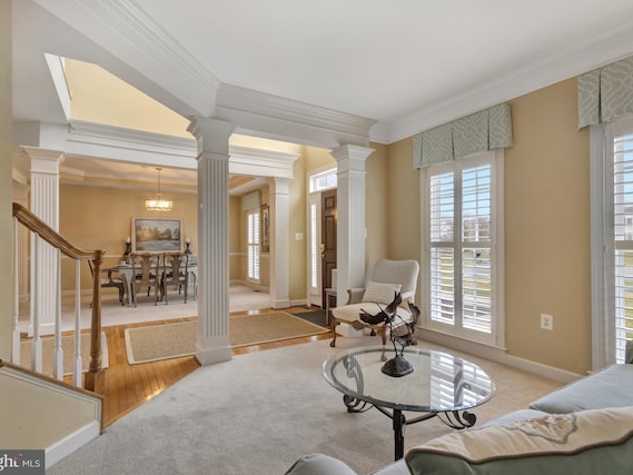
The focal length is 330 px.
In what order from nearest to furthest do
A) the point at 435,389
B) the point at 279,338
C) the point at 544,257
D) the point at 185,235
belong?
the point at 435,389
the point at 544,257
the point at 279,338
the point at 185,235

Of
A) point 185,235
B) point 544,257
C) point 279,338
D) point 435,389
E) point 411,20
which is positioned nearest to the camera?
point 435,389

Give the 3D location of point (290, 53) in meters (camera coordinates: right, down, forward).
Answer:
(-0.21, -1.50, 2.73)

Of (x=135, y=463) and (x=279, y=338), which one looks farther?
(x=279, y=338)

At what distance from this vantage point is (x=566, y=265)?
2707 millimetres

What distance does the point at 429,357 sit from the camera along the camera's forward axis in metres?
2.21

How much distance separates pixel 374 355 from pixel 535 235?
1866 millimetres

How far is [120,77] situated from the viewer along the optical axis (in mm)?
2528

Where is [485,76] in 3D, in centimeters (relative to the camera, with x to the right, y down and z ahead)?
(159, -151, 308)

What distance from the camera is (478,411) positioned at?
89.7 inches

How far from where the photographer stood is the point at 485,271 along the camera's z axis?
10.7ft

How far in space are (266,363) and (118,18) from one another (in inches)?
116

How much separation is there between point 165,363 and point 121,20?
112 inches

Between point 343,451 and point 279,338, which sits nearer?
point 343,451

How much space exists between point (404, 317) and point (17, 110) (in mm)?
4645

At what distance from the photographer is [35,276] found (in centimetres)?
196

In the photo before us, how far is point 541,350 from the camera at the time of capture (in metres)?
2.87

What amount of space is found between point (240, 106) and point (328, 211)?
2.55 metres

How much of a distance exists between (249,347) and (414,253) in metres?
2.24

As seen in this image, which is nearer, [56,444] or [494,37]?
[56,444]

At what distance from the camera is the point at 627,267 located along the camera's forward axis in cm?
236

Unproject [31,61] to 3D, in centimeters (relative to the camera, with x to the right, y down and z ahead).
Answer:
(-210, -129, 249)

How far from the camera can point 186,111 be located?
311 centimetres
